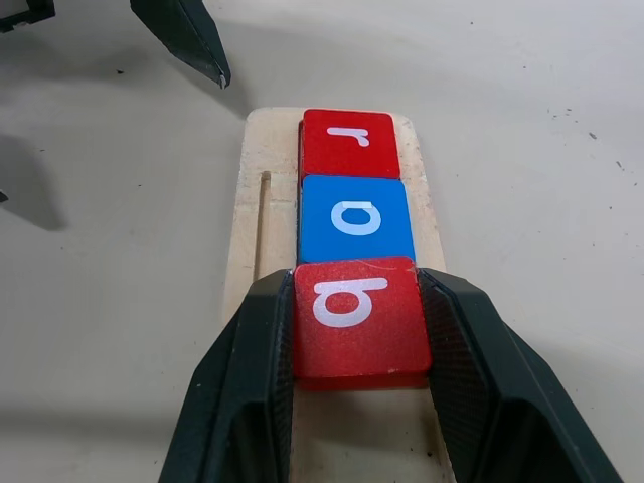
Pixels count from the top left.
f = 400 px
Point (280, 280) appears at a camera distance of 0.090 meters.
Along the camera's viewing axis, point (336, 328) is 0.086 meters out.
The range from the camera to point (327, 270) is 0.094 meters.
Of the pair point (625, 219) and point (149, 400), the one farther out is point (625, 219).
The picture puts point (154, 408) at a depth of 0.090 meters.
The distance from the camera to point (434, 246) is 0.115 meters.
